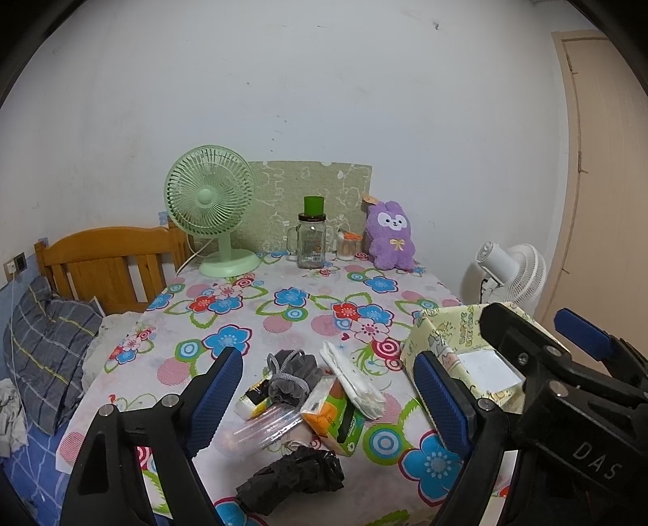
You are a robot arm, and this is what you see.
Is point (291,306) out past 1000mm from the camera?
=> No.
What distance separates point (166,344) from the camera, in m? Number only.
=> 0.354
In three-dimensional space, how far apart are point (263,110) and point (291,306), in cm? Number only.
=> 57.9
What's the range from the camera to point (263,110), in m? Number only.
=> 0.591
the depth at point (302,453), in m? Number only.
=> 0.193
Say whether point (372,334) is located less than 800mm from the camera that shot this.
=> Yes.
